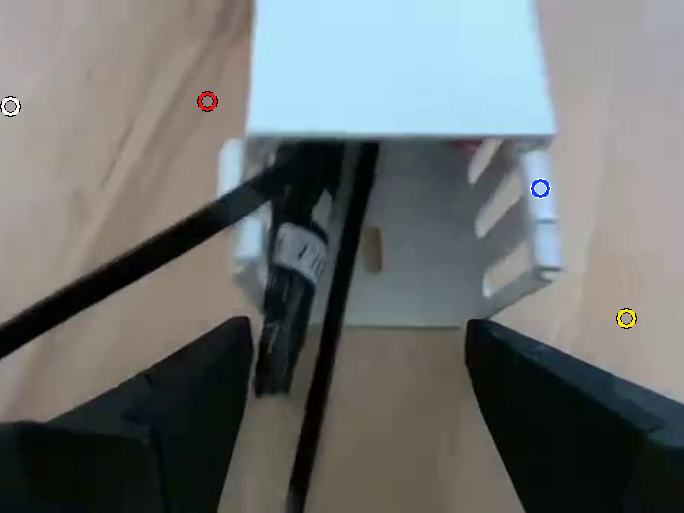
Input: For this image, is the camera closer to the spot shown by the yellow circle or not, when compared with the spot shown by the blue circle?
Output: No
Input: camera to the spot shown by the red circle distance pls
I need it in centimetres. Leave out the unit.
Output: 15.8
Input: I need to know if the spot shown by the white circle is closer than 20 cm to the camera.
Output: Yes
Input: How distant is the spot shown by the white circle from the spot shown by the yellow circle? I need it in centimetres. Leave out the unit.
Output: 21.0
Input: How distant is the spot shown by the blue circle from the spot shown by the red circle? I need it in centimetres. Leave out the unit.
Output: 11.4
